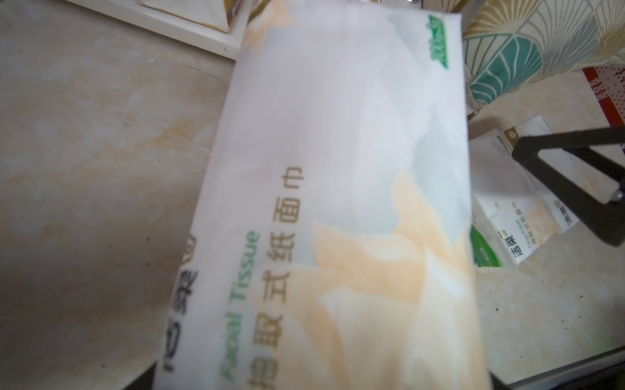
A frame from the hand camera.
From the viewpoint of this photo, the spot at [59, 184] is 0.208 m away.
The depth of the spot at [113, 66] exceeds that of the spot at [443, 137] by 0.185 m.
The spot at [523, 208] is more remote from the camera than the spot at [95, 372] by 0.067 m.
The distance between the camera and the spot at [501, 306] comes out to 0.271 m.
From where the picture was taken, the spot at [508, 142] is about 0.277 m away.
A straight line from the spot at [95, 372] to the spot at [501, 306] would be 0.420 m long.
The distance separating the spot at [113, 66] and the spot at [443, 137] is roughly 0.348 m.
